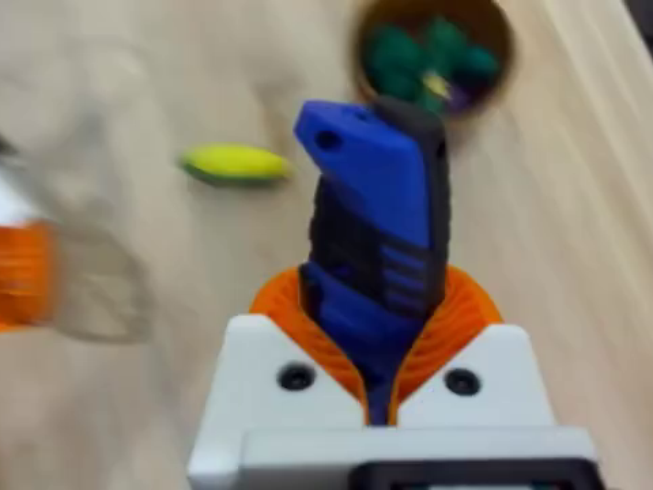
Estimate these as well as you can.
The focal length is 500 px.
**Question:** How far should the jaws open to grab the yellow vegetable at column 236, row 165? Roughly is fine.
**Answer:** 4 cm wide.

**Question:** As seen in the photo, which lies farther from the camera: the blue screwdriver at column 372, row 233 or the orange bucket at column 436, row 55?
**Answer:** The orange bucket, it's more distant.

**Question:** Longest side of the yellow vegetable at column 236, row 165 — how long? Roughly is fine.
**Answer:** It's 10 cm long.

